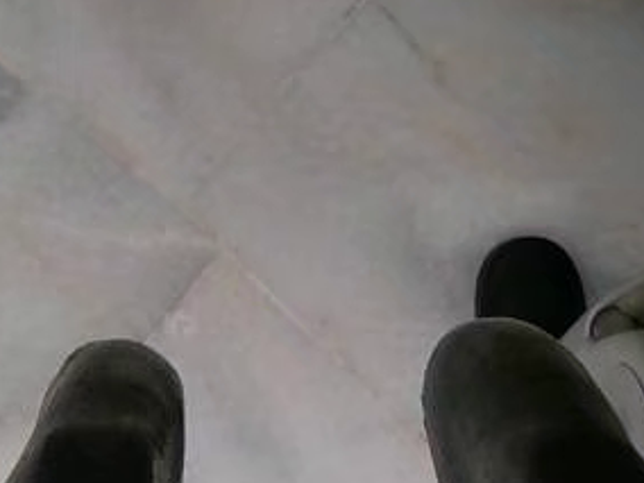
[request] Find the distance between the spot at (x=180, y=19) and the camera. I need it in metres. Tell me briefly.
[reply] About 0.647 m.
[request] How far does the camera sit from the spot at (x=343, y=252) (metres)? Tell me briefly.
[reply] About 0.636 m from the camera.
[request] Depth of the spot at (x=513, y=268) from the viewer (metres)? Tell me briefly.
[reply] It's 0.600 m away.
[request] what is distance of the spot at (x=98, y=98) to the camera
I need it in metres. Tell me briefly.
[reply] I'd say 0.653 m.
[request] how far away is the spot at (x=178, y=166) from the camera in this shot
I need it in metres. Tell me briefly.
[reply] I'd estimate 0.646 m.
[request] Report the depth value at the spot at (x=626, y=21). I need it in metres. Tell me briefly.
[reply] Its depth is about 0.627 m.
